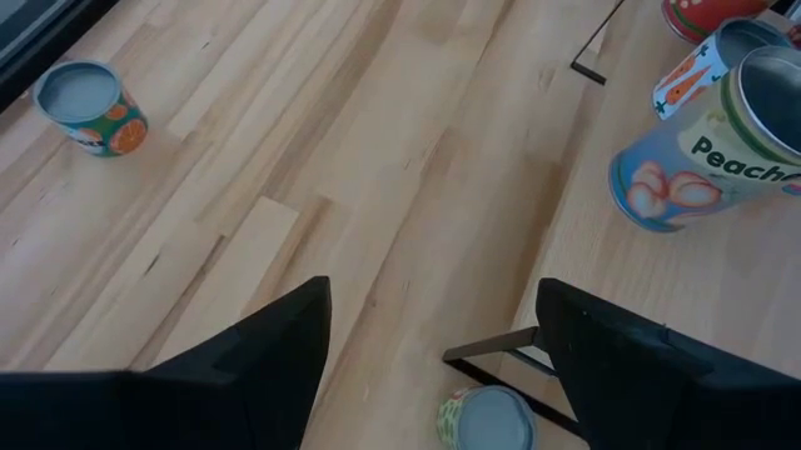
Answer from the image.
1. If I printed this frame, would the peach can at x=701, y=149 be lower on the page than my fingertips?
no
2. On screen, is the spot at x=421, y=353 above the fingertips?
no
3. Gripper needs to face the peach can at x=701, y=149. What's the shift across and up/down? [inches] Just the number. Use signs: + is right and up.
[5.8, 0.9]
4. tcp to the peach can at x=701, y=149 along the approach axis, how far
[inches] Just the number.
4.6
